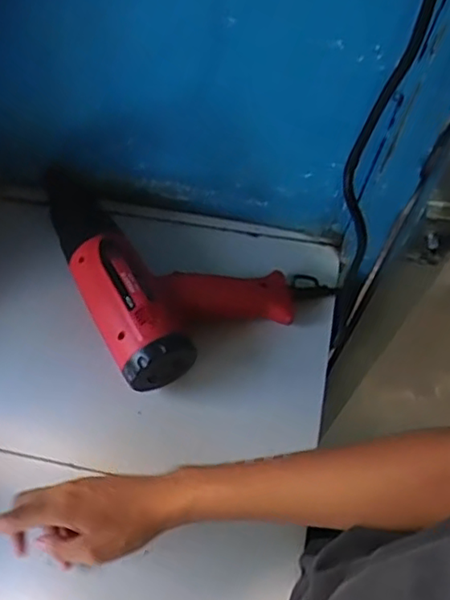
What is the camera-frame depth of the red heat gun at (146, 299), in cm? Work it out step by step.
Edges: (54, 169), (163, 387)
True size across the view ≈ 25.0 cm
Apparent size = √((163 − 54)² + (387 − 169)²) = 244 px
Focal length ≈ 640 px
Distance = focal length × true size ÷ apparent size = 640 × 25.0 ÷ 244 = 65.6 cm
